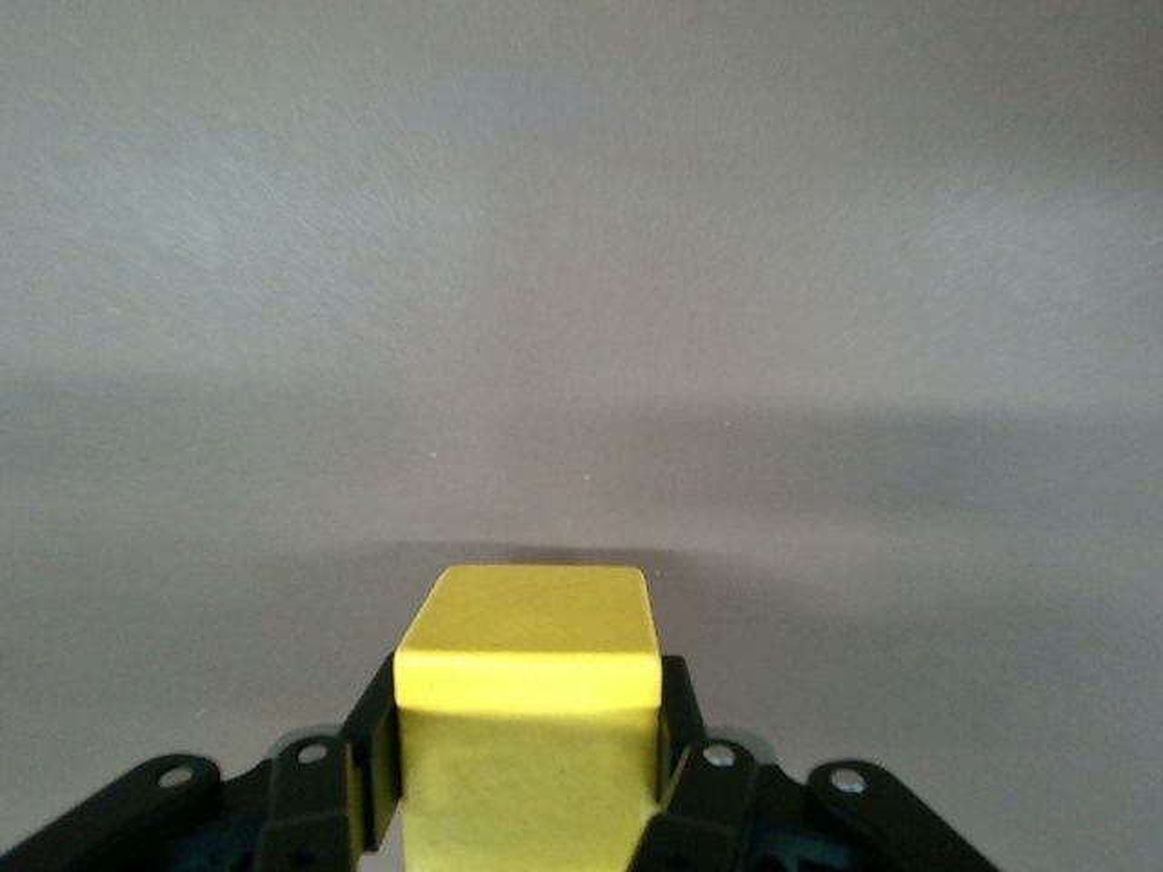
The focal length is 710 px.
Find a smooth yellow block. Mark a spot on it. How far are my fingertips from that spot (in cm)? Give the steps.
Where the fingertips would meet: pixel (539, 694), depth ≈ 16.4 cm
Smooth yellow block: pixel (527, 663), depth ≈ 13.0 cm
Forward = object depth - fingertip depth = 13.0 - 16.4 = -3.4 cm
Right of the fingertips ≈ 0.0 cm
Down from the fingertips ≈ -1.8 cm
Total distance = √(forward² + right² + down²) = √((-3.4)² + 0.0² + (-1.8)²) = 3.8 cm
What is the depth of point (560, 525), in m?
0.210
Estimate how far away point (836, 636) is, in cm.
21.3
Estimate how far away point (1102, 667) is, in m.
0.213
